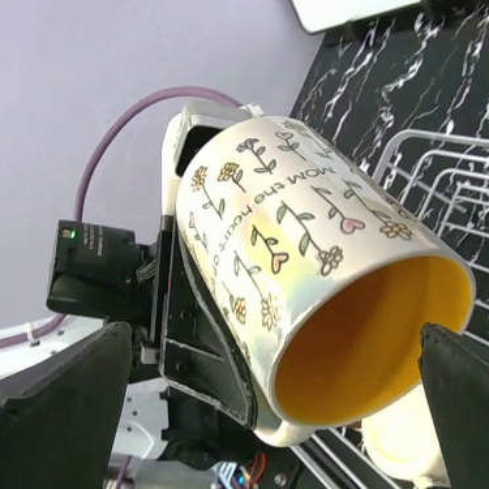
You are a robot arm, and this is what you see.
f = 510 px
(1) What lateral correction lines the TCP up with the cream flowered cup?
Solution: Right 1.7 cm.
(2) How much does the wrist need to advance for the fingertips to be even with the cream flowered cup?
Solution: 1.8 cm.
